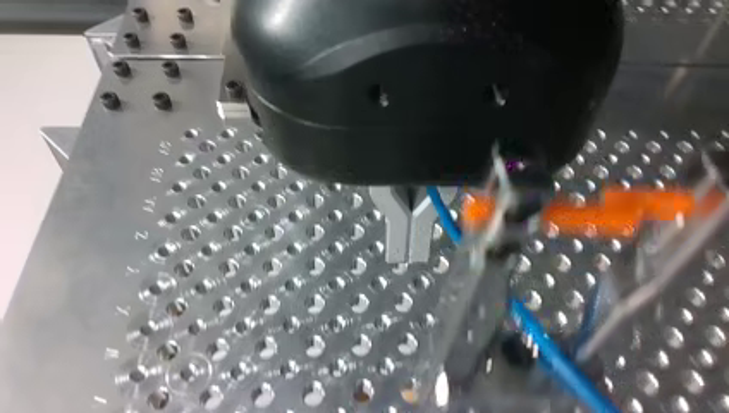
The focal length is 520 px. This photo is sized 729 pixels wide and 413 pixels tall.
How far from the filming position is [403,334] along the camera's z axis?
229mm

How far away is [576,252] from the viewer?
0.856ft

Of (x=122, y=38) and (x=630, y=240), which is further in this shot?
(x=122, y=38)

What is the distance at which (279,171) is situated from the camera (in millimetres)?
285

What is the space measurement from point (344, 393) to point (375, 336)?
2.8 centimetres

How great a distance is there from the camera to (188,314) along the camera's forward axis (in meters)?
0.230

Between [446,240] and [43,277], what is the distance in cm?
18.8

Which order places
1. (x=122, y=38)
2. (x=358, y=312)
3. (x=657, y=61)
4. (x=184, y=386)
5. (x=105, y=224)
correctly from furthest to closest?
(x=657, y=61)
(x=122, y=38)
(x=105, y=224)
(x=358, y=312)
(x=184, y=386)

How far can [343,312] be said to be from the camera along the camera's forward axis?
234 mm

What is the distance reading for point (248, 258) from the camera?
24.8cm

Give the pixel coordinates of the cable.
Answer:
[442, 214]

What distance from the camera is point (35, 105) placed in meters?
0.363

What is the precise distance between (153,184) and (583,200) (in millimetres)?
227

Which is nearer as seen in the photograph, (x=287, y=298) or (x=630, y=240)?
(x=287, y=298)

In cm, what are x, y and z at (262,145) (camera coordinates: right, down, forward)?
(-6.1, -4.4, 29.5)

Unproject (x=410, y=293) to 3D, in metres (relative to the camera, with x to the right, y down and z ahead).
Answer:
(0.018, 0.033, 0.241)

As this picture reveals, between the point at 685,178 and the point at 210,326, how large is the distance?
267 millimetres

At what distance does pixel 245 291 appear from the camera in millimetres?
238
